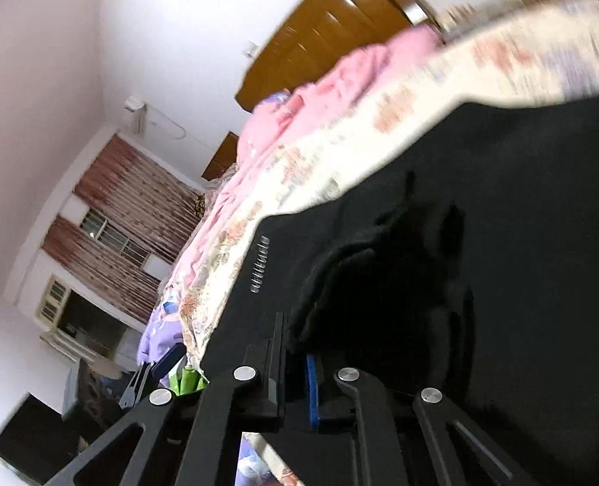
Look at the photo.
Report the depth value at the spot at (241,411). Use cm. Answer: around 6.5 centimeters
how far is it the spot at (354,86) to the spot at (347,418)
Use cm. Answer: around 119.1 centimeters
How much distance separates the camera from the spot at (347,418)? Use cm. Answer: around 6.2 centimeters
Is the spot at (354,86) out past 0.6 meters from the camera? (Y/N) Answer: Y
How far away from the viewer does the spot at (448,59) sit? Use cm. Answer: around 29.6 centimeters
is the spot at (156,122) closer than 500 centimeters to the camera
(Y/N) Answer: Y
